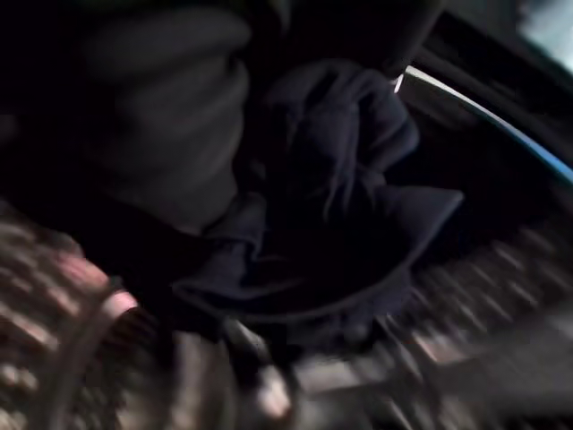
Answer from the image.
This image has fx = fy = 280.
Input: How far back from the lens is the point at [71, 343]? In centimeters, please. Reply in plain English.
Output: Seen from the camera, the point at [71, 343] lies at a depth of 13.1 centimeters.
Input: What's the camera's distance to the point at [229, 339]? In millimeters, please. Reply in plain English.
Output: From where the picture was taken, the point at [229, 339] is about 133 millimeters away.
